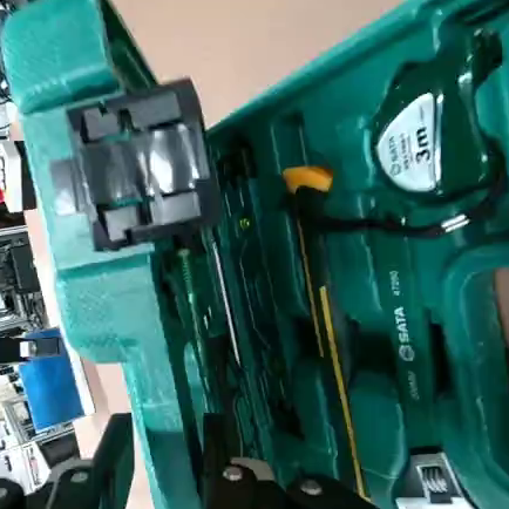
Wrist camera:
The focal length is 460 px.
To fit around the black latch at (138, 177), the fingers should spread 4 cm.
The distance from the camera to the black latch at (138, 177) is 12 cm.
